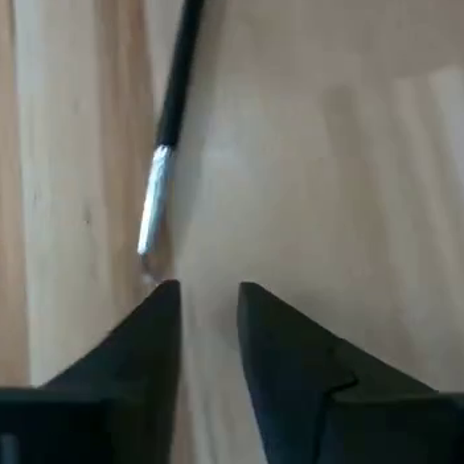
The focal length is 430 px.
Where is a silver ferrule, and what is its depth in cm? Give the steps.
Location: (164, 154)
Opposite edges: (145, 255), (165, 146)
Size in the image = √((165 − 145)² + (255 − 146)²) = 111 px
True size ≈ 3.3 cm
Distance from the camera = focal length × true size ÷ size in the image = 430 × 3.3 ÷ 111 = 12.8 cm
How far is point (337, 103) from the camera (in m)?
0.12
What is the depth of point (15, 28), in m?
0.14
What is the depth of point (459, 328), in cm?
11.0
